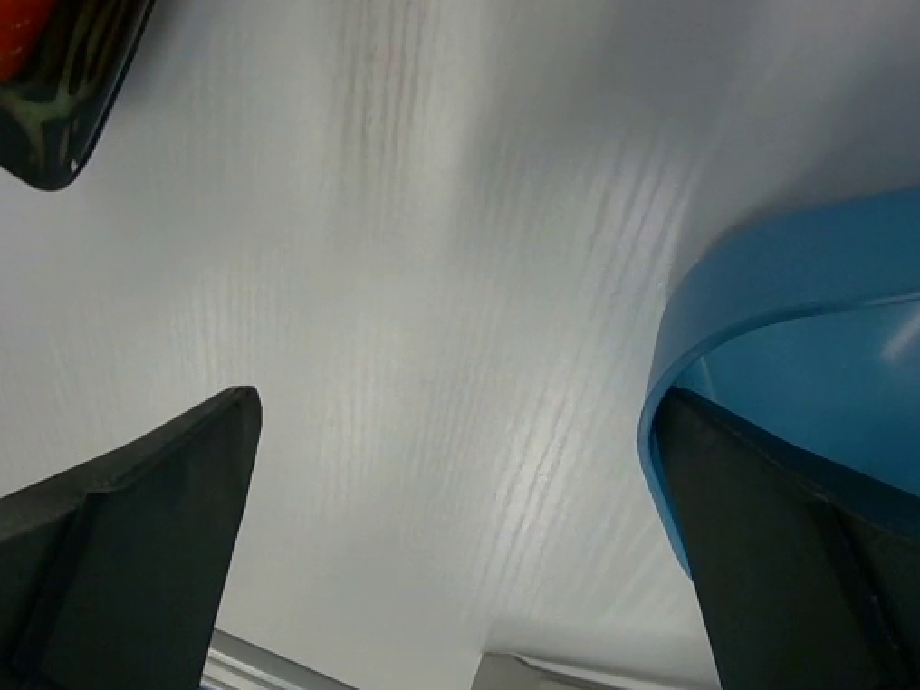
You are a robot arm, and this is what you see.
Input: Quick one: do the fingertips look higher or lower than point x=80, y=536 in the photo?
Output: Higher
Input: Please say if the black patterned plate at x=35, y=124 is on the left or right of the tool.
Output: Left
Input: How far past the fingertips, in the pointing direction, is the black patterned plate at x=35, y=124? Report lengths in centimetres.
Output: Approximately 7cm
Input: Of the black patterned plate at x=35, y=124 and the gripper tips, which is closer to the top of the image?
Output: The black patterned plate at x=35, y=124
